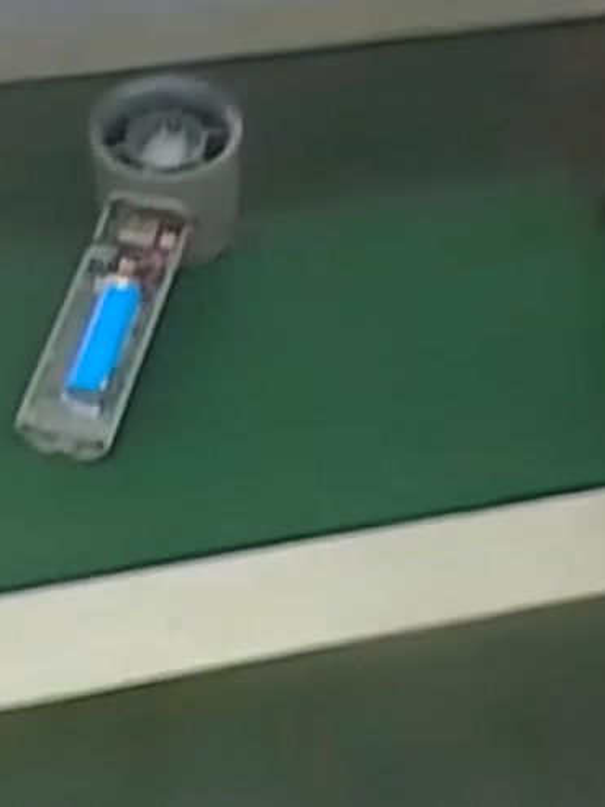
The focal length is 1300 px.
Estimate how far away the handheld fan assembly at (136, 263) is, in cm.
48.6
